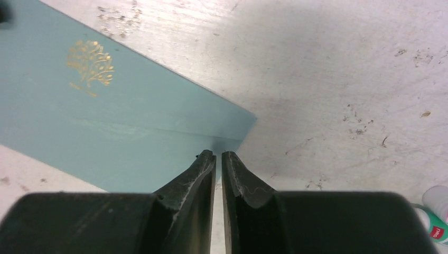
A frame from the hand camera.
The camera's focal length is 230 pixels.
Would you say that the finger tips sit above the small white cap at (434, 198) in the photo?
Yes.

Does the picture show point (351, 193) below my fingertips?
Yes.

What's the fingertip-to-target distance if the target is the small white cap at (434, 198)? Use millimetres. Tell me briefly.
Approximately 158 mm.

